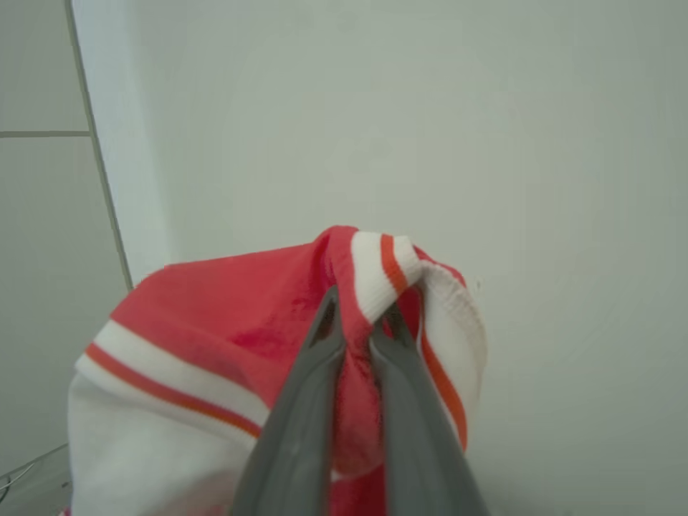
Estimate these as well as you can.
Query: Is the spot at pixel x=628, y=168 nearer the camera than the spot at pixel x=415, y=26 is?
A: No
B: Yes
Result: B
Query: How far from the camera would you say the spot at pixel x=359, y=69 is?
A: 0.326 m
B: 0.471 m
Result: B
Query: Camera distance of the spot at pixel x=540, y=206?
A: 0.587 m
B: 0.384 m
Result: B
